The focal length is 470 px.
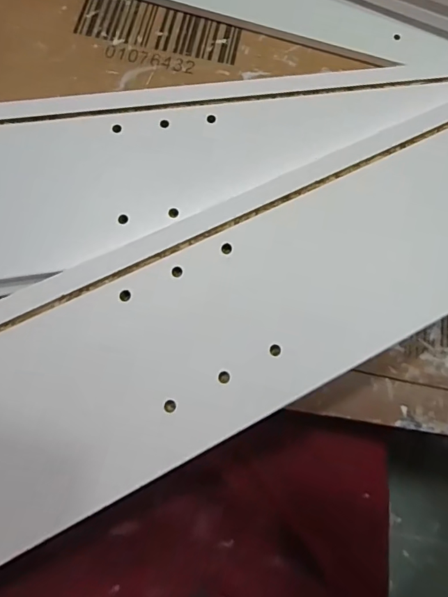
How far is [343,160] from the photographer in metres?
0.296

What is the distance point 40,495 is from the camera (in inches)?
10.68

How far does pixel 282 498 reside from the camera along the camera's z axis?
412mm

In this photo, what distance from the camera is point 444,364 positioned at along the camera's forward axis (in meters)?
0.378

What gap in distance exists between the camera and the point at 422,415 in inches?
14.99

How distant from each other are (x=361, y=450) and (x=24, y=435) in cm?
31.2

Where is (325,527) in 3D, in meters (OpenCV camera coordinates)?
(0.082, 0.170, 0.425)

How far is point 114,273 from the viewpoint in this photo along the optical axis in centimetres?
28.5

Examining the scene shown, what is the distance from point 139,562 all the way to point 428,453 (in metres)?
1.058

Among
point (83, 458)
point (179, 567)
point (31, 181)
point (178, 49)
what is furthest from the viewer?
point (178, 49)

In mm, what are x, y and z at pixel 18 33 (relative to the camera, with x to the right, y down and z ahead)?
(-188, -244, 395)

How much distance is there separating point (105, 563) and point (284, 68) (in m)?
0.393

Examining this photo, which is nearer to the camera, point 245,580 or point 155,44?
point 245,580

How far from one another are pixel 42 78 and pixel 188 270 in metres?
0.250

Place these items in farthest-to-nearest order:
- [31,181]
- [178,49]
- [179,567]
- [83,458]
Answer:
[178,49] → [179,567] → [31,181] → [83,458]

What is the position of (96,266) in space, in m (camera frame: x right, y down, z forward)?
(-0.074, -0.024, 0.284)

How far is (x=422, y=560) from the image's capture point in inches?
45.54

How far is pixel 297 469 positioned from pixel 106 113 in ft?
1.054

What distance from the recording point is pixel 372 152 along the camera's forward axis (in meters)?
0.297

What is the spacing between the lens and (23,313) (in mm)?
281

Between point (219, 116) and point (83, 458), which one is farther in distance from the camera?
point (219, 116)

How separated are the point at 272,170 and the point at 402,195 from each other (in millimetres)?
86

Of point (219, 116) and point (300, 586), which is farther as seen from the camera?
point (300, 586)
